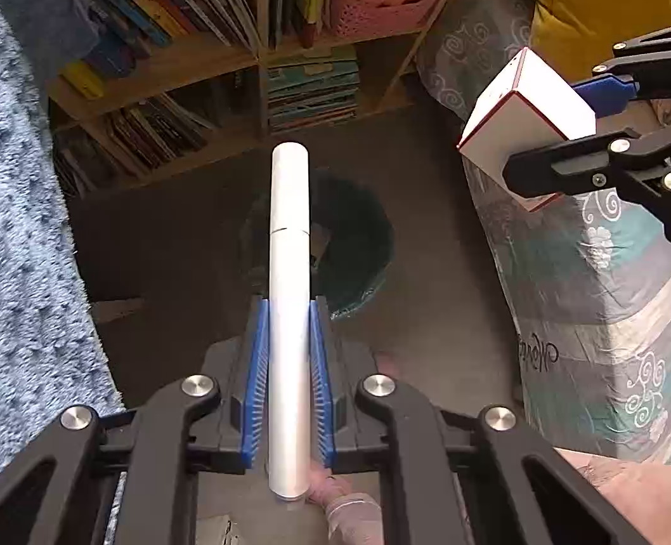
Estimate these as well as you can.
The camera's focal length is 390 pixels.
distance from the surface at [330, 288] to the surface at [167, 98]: 484 mm
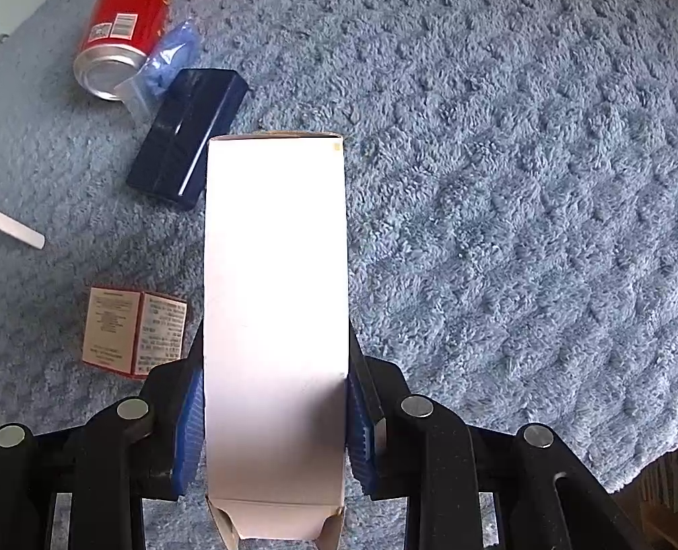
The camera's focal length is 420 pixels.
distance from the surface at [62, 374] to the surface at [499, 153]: 307 mm
